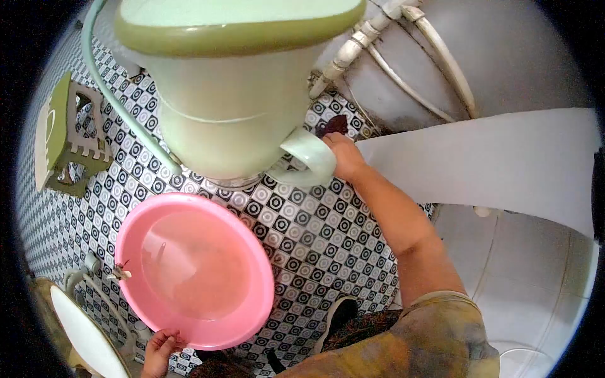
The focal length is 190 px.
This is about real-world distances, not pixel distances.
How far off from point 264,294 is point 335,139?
1.157ft

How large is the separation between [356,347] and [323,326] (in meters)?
0.378

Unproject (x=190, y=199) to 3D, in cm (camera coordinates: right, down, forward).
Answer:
(-20.9, 0.5, 28.4)

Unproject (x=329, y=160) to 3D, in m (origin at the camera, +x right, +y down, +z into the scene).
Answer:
(0.014, -0.030, 0.158)

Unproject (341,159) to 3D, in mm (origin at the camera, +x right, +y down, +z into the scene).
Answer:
(56, -71, 371)

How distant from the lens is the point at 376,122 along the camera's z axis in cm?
52.7

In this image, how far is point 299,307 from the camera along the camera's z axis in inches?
18.14

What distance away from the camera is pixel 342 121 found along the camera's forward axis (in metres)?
0.462

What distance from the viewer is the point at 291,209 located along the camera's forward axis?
1.469ft

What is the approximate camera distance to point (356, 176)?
353mm

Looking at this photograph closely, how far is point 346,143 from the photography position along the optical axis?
38.5cm

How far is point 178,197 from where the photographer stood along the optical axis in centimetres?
28.5

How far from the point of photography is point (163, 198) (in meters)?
0.290

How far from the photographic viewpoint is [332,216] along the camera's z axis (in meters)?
0.489
